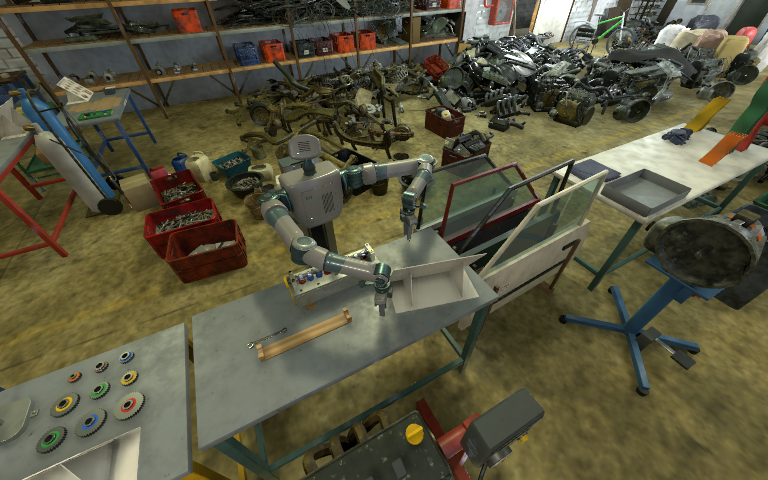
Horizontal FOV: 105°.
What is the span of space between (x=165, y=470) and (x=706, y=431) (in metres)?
2.793

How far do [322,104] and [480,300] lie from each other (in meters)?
5.604

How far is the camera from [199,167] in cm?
380.5

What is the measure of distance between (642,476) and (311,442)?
5.970 feet

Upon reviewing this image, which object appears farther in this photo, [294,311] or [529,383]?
[529,383]

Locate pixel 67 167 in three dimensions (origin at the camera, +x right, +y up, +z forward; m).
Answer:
(-3.271, 0.749, 3.090)

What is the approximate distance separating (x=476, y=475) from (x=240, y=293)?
2.174m

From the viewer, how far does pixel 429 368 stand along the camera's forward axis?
209.6 cm

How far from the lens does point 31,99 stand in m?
2.687

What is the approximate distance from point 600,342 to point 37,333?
434.1 cm

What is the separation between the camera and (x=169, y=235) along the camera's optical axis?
281.6 centimetres

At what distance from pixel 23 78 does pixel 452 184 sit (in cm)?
771.8

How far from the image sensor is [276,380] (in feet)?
3.912

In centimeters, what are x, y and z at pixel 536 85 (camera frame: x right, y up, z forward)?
(267.8, 271.3, 525.0)

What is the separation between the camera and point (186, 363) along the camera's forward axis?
125.9cm

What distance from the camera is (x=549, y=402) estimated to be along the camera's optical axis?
192.1cm

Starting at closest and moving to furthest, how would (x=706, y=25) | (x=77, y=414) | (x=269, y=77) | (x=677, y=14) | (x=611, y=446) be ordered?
1. (x=77, y=414)
2. (x=611, y=446)
3. (x=269, y=77)
4. (x=706, y=25)
5. (x=677, y=14)

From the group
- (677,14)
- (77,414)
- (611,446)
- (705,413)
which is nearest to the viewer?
(77,414)

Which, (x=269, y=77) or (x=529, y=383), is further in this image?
(x=269, y=77)

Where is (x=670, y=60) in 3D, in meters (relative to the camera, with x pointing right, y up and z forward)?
(5.146, 3.224, 5.370)

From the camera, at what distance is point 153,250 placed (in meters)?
3.030

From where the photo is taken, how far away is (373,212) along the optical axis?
341.6cm
